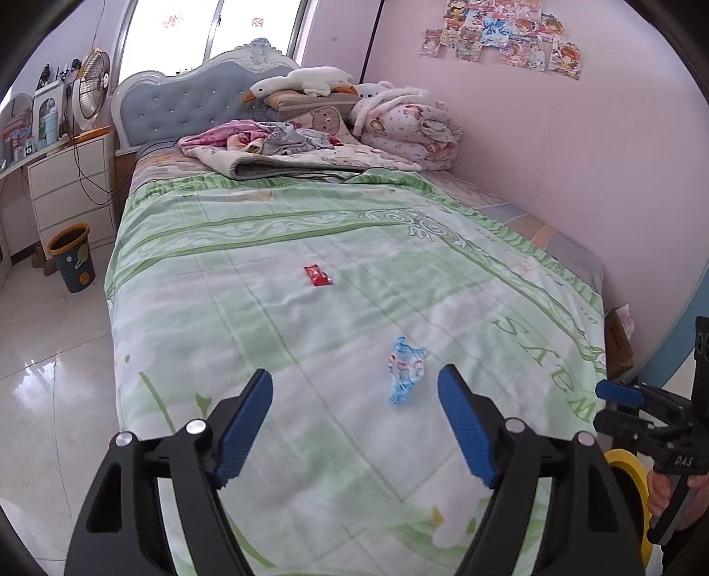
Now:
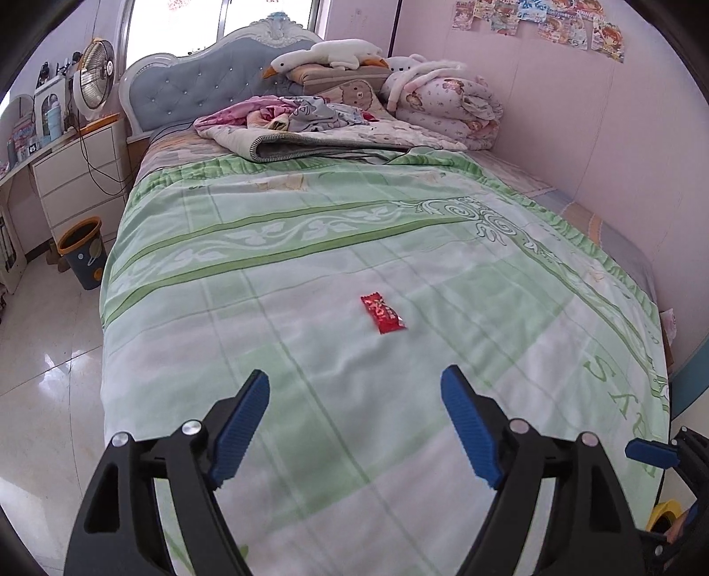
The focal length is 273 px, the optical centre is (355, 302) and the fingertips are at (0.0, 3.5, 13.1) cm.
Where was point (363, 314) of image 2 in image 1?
[304, 276]
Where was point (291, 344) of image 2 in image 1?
[254, 289]
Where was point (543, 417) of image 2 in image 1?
[439, 345]
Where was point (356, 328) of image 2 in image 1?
[299, 284]
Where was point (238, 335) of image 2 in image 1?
[220, 284]
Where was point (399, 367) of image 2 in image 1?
[326, 306]
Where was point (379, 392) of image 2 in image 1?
[309, 317]
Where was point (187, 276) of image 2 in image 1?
[185, 252]
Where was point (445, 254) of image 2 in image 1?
[374, 245]
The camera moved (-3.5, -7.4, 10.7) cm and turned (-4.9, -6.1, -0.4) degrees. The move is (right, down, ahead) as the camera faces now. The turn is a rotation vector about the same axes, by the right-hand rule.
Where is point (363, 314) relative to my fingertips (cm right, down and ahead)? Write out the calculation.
Match in image 1: (304, 276)
Lens distortion: small
Without the rotation = (304, 276) rotated by (4.9, 6.1, 0.4) degrees = (333, 252)
Disparity in y = 252 − 314 = -62 px
Pixels from centre = 252 − 302 = -50 px
Depth = (focal length × move down − pixels from centre × move ahead) ÷ disparity = (273 × (-7.4) − (-50) × 10.7) ÷ (-62) = (-2020.2 − (-535)) ÷ (-62) = -1485.2 ÷ (-62) = 24.0 cm
Right of the camera = (x − centre x) × depth ÷ focal length = (363 − 355) × 24.0 ÷ 273 = 0.7 cm
Down from the camera = (y − centre y) × depth ÷ focal length = (314 − 302) × 24.0 ÷ 273 = 1.1 cm
From the fingertips = (right, down, depth) − fingertips = (0.7, 1.1, 24.0) − (0.0, 3.5, 13.1) = (0.7, -2.4, 10.9) cm
Would the fingertips close on that exact spot? no
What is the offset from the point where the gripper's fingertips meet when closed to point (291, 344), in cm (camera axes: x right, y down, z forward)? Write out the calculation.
Match in image 1: (254, 289)
Lens distortion: small
Without the rotation = (254, 289) rotated by (4.9, 6.1, 0.4) degrees = (285, 266)
Disparity in y = 266 − 344 = -78 px
Pixels from centre = 266 − 302 = -36 px
Depth = (focal length × move down − pixels from centre × move ahead) ÷ disparity = (273 × (-7.4) − (-36) × 10.7) ÷ (-78) = (-2020.2 − (-385.2)) ÷ (-78) = -1635 ÷ (-78) = 21.0 cm
Right of the camera ≈ -5.0 cm
Down from the camera ≈ 3.4 cm
From the fingertips = (right, down, depth) − fingertips = (-5.0, 3.4, 21.0) − (0.0, 3.5, 13.1) = (-5.0, -0.1, 7.9) cm
Would the fingertips close on that exact spot? no
